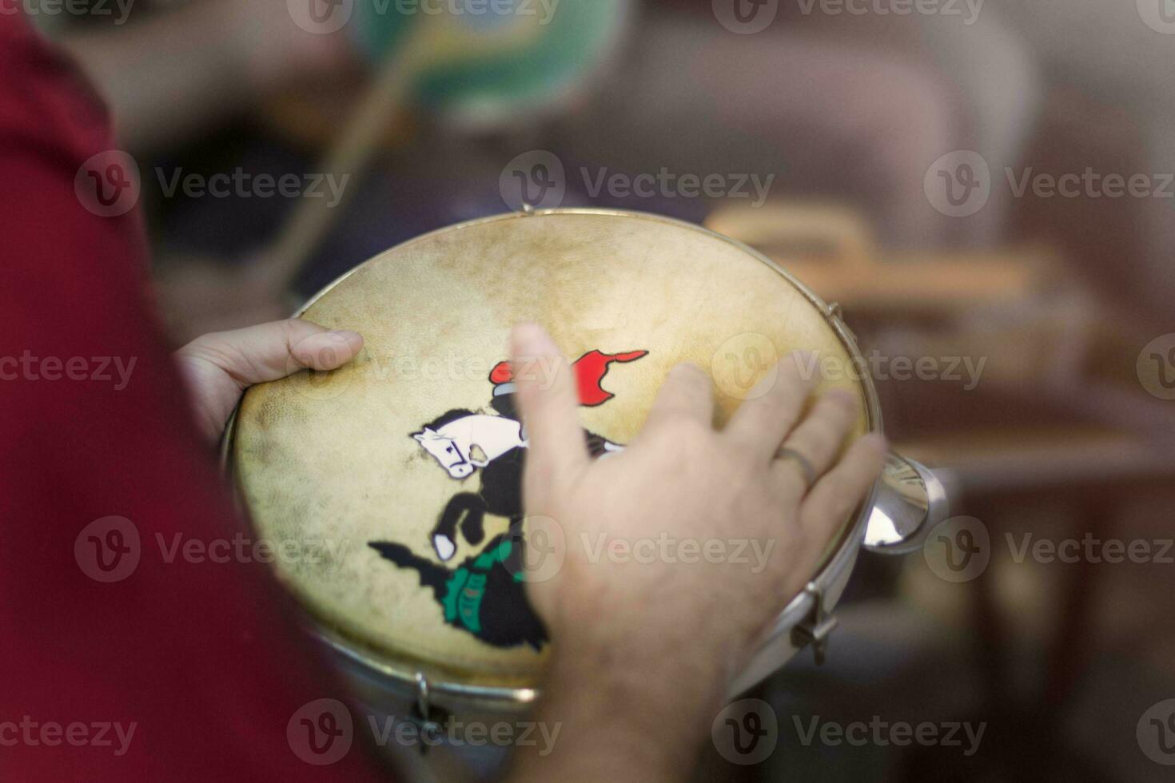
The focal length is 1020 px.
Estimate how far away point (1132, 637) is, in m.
0.576
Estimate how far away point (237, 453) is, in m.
0.383
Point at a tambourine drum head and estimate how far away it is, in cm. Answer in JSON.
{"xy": [452, 427], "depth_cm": 38.8}
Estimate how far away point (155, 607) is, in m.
0.224
